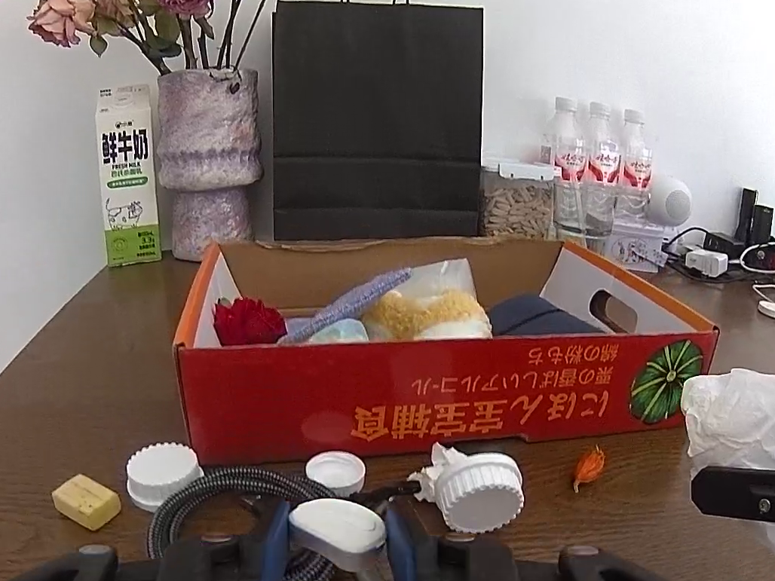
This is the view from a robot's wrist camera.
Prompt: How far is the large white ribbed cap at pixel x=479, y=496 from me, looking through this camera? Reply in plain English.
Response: The range from the camera to the large white ribbed cap at pixel x=479, y=496 is 0.238m.

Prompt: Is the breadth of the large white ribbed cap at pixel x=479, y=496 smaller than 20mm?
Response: Nope

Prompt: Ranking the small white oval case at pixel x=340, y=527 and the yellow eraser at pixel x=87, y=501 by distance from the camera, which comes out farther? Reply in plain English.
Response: Ranking the small white oval case at pixel x=340, y=527 and the yellow eraser at pixel x=87, y=501 by depth, the farther comes out as the yellow eraser.

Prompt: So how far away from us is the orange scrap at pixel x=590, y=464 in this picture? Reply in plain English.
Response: In camera coordinates, the orange scrap at pixel x=590, y=464 has a depth of 0.285m.

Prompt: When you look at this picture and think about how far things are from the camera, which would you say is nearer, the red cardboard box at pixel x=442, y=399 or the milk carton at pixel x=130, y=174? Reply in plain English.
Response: Looking at the red cardboard box at pixel x=442, y=399 and the milk carton at pixel x=130, y=174, the camera sits closer to the red cardboard box.

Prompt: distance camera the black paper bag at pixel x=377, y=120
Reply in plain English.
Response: The distance from the camera to the black paper bag at pixel x=377, y=120 is 0.629m.

